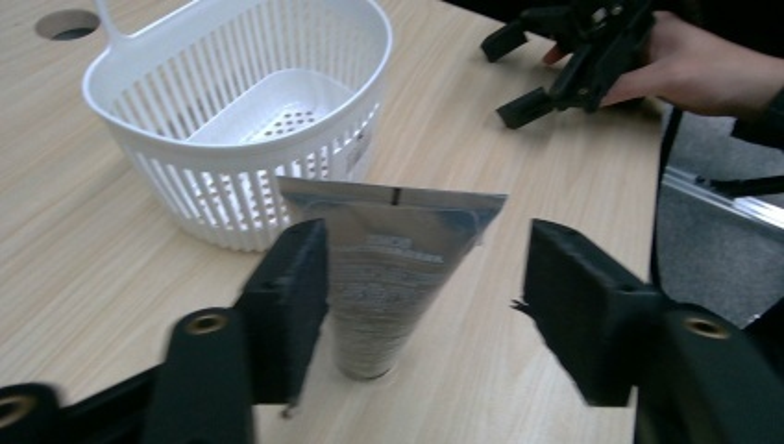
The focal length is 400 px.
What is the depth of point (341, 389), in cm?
21.1
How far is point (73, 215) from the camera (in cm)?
24.9
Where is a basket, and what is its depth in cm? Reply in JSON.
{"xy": [232, 95], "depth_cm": 27.4}
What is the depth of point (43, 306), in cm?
21.7
